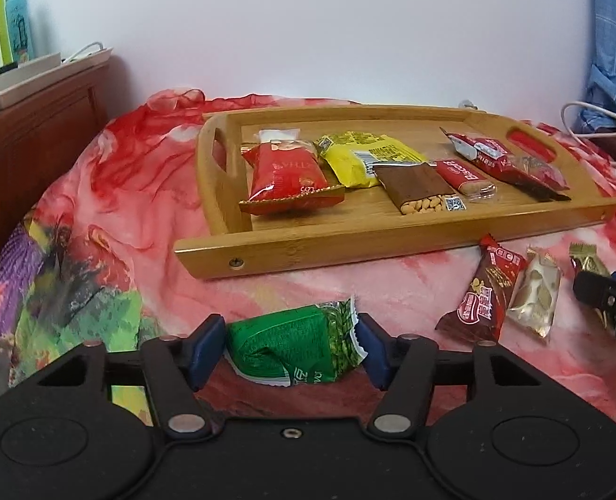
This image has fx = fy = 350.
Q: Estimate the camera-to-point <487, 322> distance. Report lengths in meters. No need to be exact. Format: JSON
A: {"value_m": 0.16}
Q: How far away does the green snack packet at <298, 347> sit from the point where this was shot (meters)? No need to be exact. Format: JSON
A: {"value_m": 0.13}
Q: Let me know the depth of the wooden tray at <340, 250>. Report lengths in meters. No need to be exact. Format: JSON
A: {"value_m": 0.20}
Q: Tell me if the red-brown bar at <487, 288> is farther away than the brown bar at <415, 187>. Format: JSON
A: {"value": false}
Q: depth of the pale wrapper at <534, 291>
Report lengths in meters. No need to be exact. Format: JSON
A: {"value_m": 0.17}
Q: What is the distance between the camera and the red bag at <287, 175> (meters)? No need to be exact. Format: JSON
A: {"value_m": 0.21}
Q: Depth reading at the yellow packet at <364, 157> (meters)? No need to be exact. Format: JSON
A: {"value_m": 0.27}
